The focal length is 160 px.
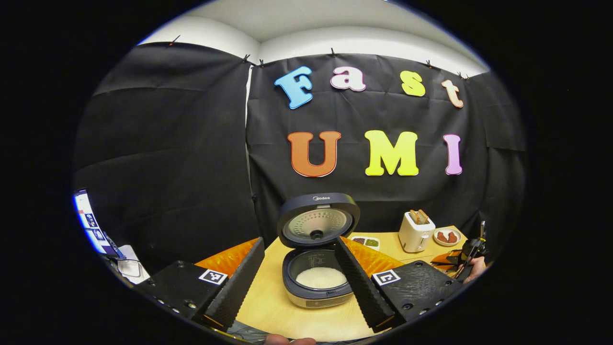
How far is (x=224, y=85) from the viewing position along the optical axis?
28.75 inches

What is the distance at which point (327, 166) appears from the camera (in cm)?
89.8

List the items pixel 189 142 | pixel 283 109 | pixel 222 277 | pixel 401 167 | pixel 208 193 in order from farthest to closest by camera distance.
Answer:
pixel 283 109, pixel 401 167, pixel 208 193, pixel 189 142, pixel 222 277

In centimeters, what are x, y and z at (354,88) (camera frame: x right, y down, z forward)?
(31.3, -62.2, 80.7)

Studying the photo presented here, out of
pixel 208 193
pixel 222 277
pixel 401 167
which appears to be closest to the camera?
pixel 222 277

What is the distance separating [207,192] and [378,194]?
3.245 feet

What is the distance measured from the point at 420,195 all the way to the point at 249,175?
1149mm

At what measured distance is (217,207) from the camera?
0.760m

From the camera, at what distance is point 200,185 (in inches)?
26.66

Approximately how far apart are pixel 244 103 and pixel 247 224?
95.2 cm

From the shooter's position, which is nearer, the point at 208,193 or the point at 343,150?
the point at 208,193

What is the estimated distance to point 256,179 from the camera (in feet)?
3.227

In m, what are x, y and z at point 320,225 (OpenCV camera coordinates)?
(0.040, 0.158, 0.386)

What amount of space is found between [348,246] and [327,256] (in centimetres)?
38.6

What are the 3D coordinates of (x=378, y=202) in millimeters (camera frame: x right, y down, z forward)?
(447, 205, 845)

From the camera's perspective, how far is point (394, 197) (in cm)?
81.9

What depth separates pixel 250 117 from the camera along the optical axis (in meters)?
0.946

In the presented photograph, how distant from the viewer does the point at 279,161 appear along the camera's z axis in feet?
3.103

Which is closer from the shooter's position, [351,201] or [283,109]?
[351,201]

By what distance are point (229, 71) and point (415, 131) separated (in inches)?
52.24

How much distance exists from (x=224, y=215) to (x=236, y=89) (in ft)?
3.111

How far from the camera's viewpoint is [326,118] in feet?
2.877

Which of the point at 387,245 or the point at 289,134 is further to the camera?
the point at 289,134
